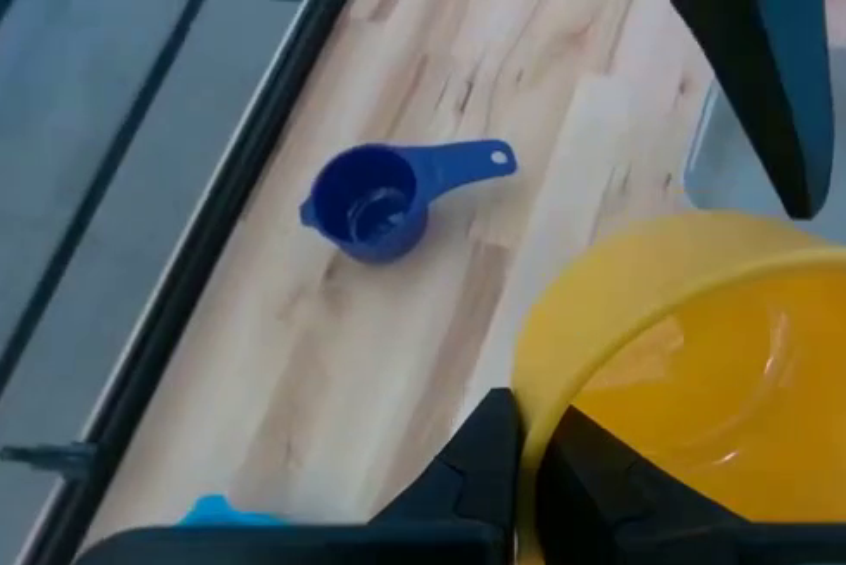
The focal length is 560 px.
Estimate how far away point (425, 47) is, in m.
0.472
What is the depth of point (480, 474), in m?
0.070
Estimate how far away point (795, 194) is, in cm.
11.1
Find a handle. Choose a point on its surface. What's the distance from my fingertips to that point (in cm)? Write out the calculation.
Where the fingertips would meet: at (519, 414), depth ≈ 11.0 cm
Handle: at (453, 165), depth ≈ 37.3 cm
Ahead = object depth - fingertip depth = 37.3 - 11.0 = 26.3 cm
Right of the fingertips ≈ -2.0 cm
Down from the fingertips ≈ -12.0 cm
Distance = √(ahead² + right² + down²) = √(26.3² + (-2.0)² + (-12.0)²) = 29.0 cm
